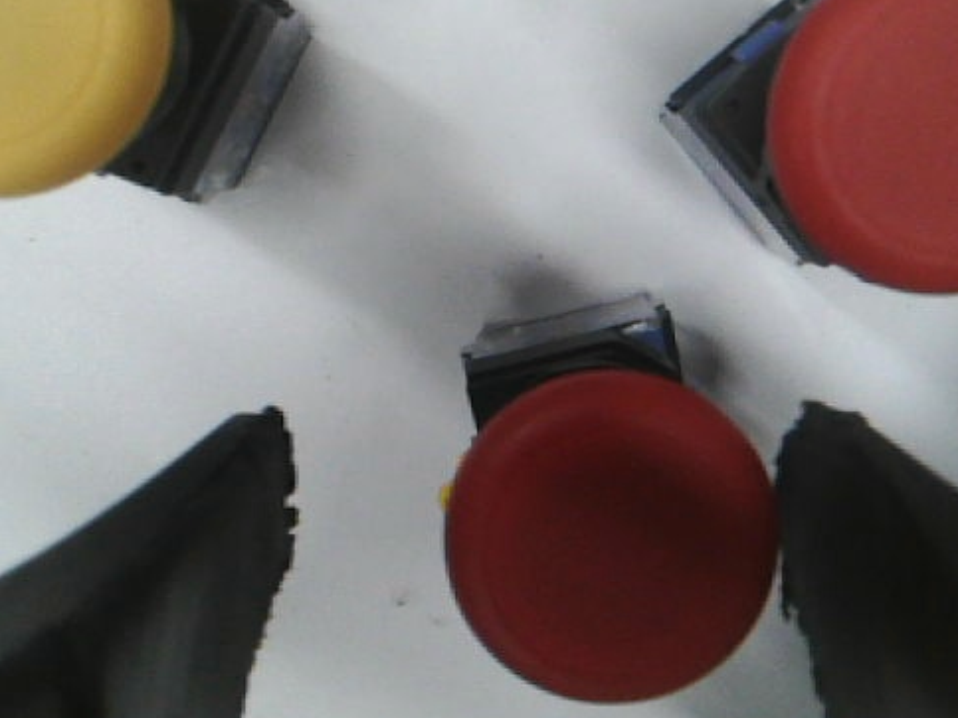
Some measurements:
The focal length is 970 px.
(1) Suppose the image were accidentally flipped top-to-bottom. On which side of centre would the yellow button at 22,10 then be, right or left?
(A) right
(B) left
Solution: (B)
(2) If the yellow button at 22,10 were pushed to the left in the image, would it end up nearer the photo's centre?
(A) yes
(B) no
Solution: (B)
